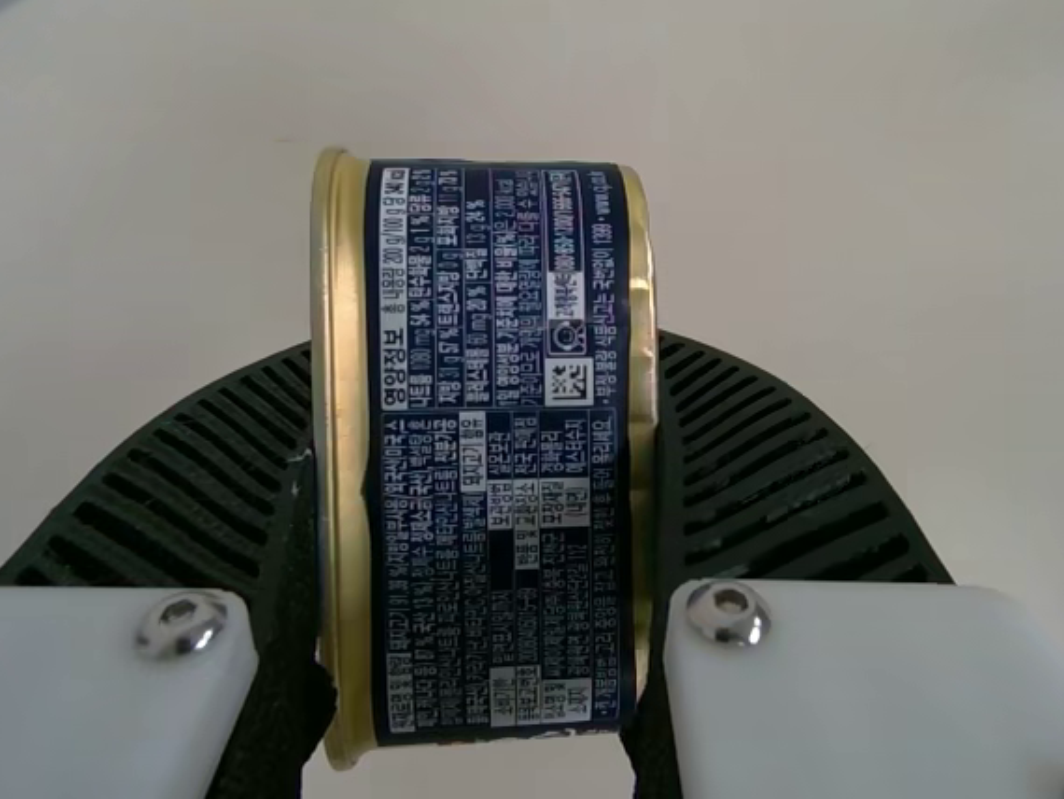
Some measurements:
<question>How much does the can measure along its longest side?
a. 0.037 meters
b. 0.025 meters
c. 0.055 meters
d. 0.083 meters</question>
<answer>d. 0.083 meters</answer>
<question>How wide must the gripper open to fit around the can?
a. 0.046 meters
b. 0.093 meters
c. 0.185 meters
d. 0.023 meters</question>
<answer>a. 0.046 meters</answer>
